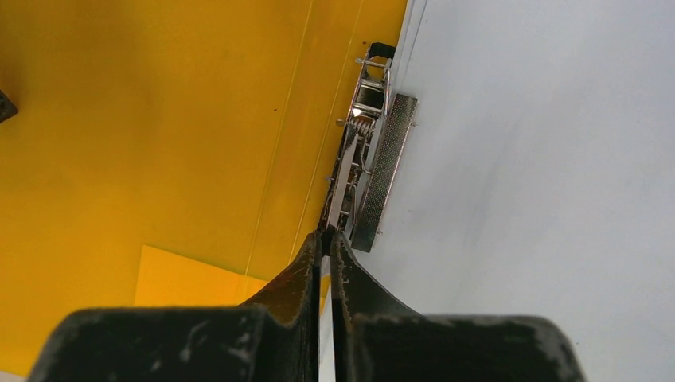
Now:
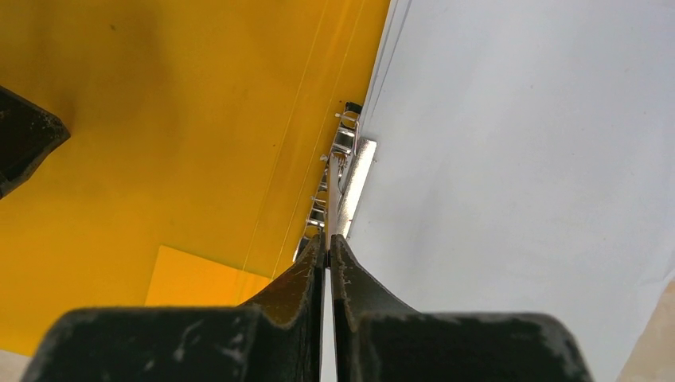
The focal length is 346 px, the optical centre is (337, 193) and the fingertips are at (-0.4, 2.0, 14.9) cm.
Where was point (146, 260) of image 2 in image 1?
[128, 263]
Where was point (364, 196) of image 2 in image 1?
[401, 176]
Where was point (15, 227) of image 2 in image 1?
out of view
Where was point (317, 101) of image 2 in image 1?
[332, 44]
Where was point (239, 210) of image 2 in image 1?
[236, 199]
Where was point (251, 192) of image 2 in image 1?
[249, 175]
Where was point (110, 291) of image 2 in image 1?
[90, 298]
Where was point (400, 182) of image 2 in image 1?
[450, 156]
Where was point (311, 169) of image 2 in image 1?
[327, 140]
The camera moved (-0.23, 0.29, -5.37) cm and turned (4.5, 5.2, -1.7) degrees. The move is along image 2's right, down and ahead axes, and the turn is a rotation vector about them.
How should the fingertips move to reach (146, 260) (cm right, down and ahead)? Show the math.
In image 1: (128, 263)
Lens distortion: small
With the camera's turn undone = (128, 263) rotated by (-4.5, -5.2, 1.7) degrees = (75, 290)
Shift in x = 75 - 146 = -71 px
Pixels from centre = 75 - 337 = -262 px
Depth = (focal length * move right - pixels from centre * move ahead) / shift = (346 * (-0.23) - (-262) * (-5.37)) / (-71) = (-79.58 - 1406.94) / (-71) = -1486.52 / (-71) = 20.9 cm
Right of the camera = (x - centre x) * depth / focal length = (146 - 337) * 20.9 / 346 = -11.5 cm
Down from the camera = (y - centre y) * depth / focal length = (260 - 193) * 20.9 / 346 = 4.0 cm
Offset = (right, down, depth) - fingertips = (-11.5, 4.0, 20.9) - (-0.4, 2.0, 14.9) = (-11.1, 2.0, 6.0) cm
Would closing now pinch that exact spot? no
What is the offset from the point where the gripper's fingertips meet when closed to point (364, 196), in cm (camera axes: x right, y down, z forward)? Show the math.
In image 1: (401, 176)
Lens distortion: small
With the camera's turn undone = (401, 176) rotated by (-4.5, -5.2, 1.7) degrees = (369, 205)
Shift in y = 205 - 196 = 9 px, too small to triangulate
Depth: about 20.5 cm
Right of the camera = (x - centre x) * depth / focal length = (364 - 337) * 20.5 / 346 = 1.6 cm
Down from the camera = (y - centre y) * depth / focal length = (196 - 193) * 20.5 / 346 = 0.2 cm
Offset = (right, down, depth) - fingertips = (1.6, 0.2, 20.5) - (-0.4, 2.0, 14.9) = (2.0, -1.8, 5.6) cm
Would closing now pinch that exact spot? no
